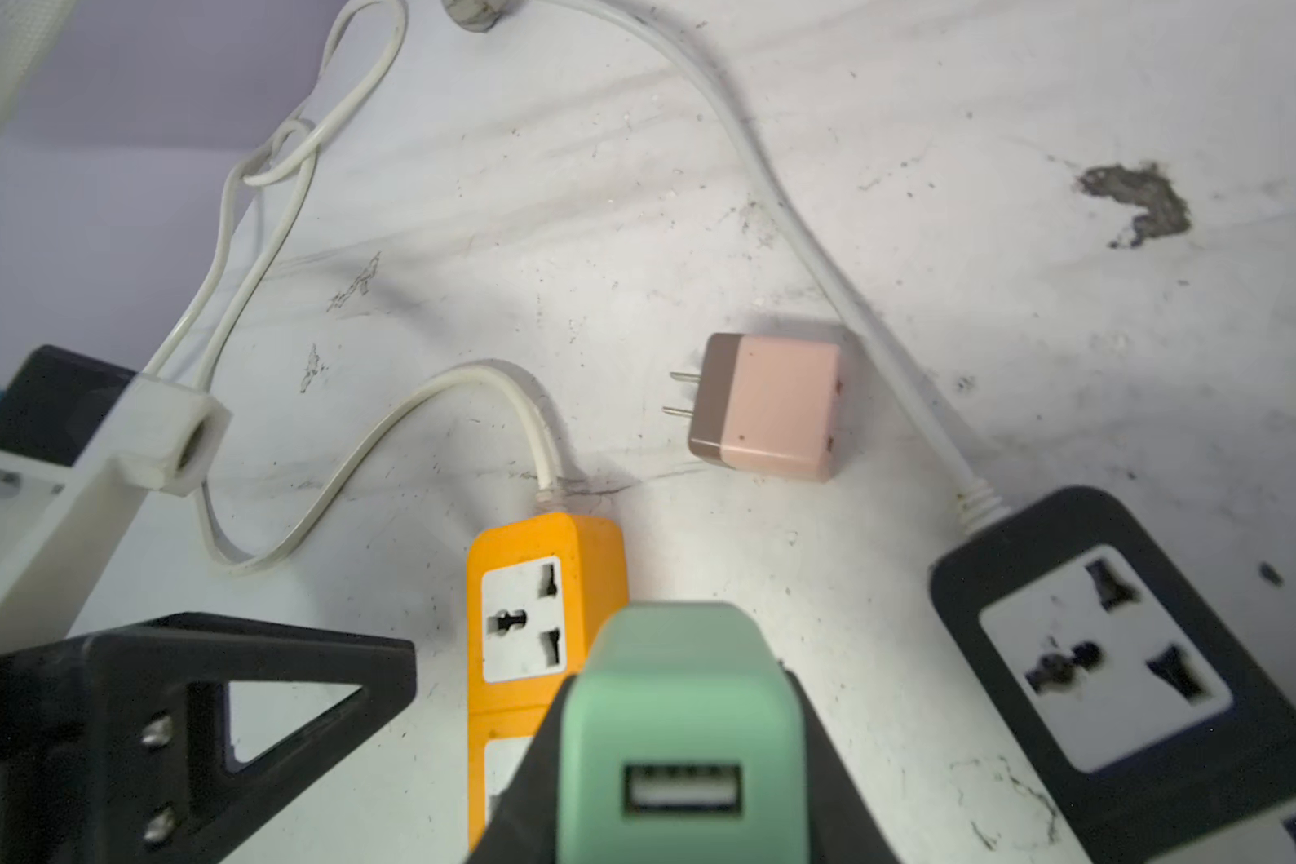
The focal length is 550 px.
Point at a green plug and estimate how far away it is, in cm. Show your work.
Position in the image: (681, 733)
Opposite edges: (561, 747), (804, 747)
Span in pixels = 804 - 561 = 243 px
Physical span ≈ 2.5 cm
Depth = focal length × physical span / span in pixels = 550 × 2.5 / 243 = 5.7 cm
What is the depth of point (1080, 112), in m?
0.184
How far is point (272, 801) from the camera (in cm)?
15.4
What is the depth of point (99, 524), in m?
0.165
